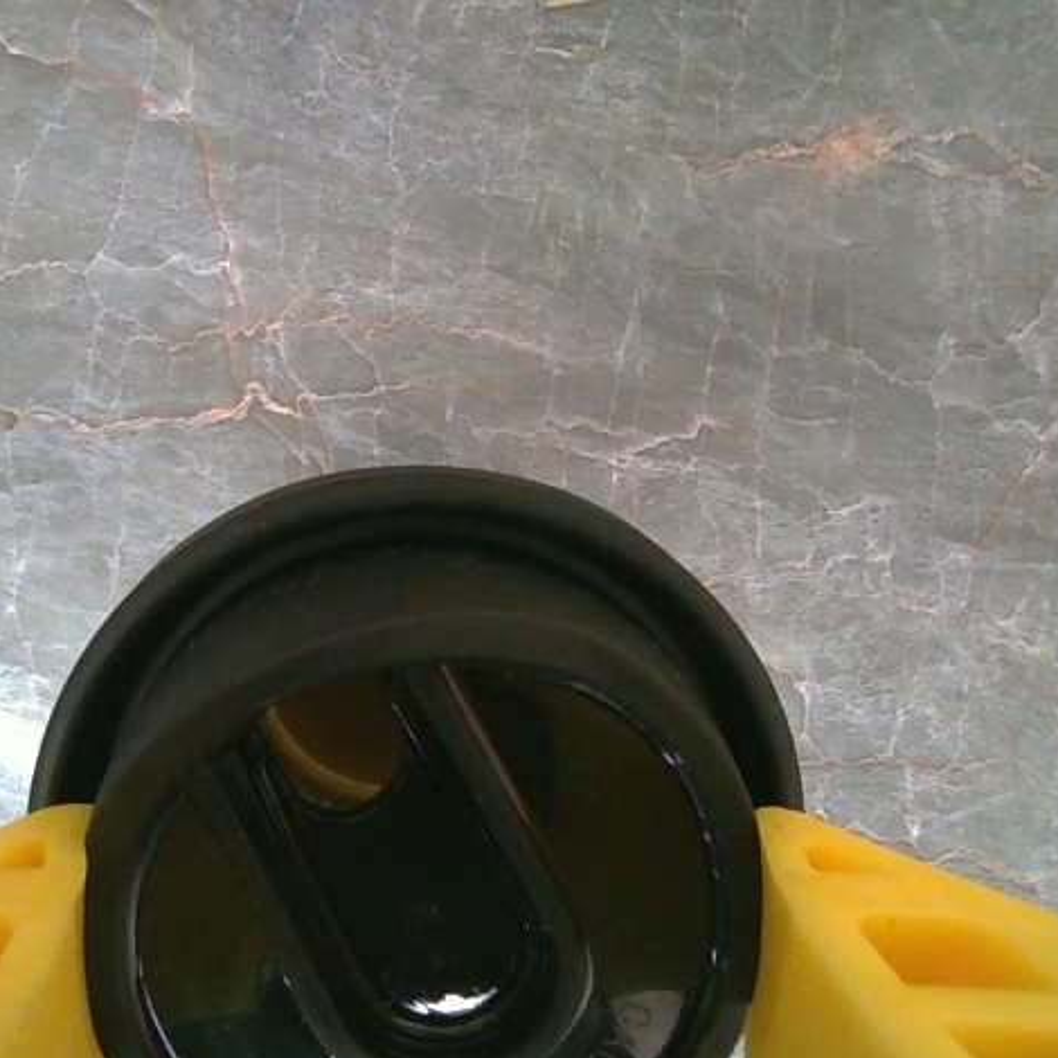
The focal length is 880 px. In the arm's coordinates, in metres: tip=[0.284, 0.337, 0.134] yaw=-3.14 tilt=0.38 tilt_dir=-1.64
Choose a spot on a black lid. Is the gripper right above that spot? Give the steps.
Black lid: at (428, 788)
Spot straight below the gripper: (439, 856)
Gap right in the picture ≈ -0.001 m
Gap up in the picture ≈ 0.008 m
Picture right, in the arm's axes = (cos(yaw), sin(yaw)) = (cos(-3.14), sin(-3.14)) = (-1.000, -0.002)
Picture up, in the arm's axes = (-sin(yaw), cos(yaw)) = (0.002, -1.000)
Move = gap right × picture right + gap up × picture up = -0.001 × (-1.000, -0.002) + 0.008 × (0.002, -1.000) = (0.001, -0.008) m
Goal = tip + move = (0.284, 0.337) + (0.001, -0.008) = (0.285, 0.329) m
Distance to move = √(0.001² + (-0.008)²) = 0.008 m
Lined up (within 0.02 m)? 0.008 < 0.02, so yes
